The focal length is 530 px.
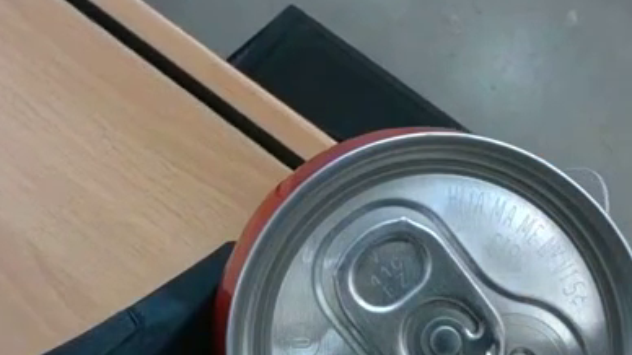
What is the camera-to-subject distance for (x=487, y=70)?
47.84 inches

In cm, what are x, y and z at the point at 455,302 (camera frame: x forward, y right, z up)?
(6.2, 1.7, -1.5)

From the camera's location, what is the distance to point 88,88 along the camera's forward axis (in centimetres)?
21.4

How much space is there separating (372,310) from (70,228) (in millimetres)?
169

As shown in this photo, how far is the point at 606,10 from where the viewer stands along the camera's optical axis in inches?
48.47

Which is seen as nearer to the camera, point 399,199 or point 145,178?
point 399,199

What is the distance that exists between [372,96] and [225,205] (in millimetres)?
601

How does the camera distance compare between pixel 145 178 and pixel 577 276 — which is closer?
pixel 577 276

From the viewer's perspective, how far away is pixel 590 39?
3.994 feet

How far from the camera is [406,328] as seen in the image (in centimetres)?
6.2

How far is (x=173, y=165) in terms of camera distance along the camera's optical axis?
0.204 metres

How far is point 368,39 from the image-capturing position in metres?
1.249

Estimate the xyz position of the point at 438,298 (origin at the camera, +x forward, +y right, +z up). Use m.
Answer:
(0.063, 0.015, -0.015)

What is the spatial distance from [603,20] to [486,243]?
4.608 ft

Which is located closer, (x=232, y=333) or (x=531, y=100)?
(x=232, y=333)

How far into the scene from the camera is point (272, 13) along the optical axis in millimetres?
1279

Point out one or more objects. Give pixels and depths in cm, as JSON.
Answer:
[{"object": "red can", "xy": [435, 324], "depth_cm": 6.2}]
